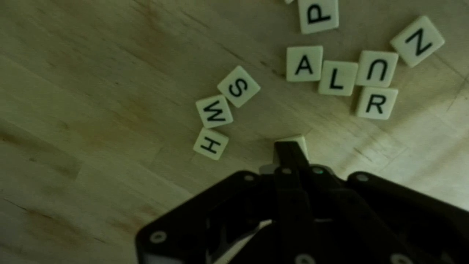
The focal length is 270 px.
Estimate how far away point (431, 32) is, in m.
0.134
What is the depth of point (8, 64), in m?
0.168
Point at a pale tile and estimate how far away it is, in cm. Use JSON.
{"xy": [339, 70], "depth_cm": 14.7}
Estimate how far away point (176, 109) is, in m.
0.171
